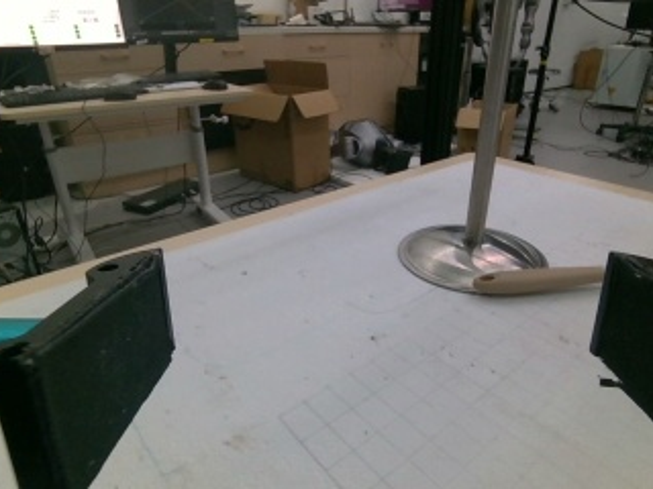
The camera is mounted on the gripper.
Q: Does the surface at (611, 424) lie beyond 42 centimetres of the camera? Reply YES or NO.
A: NO
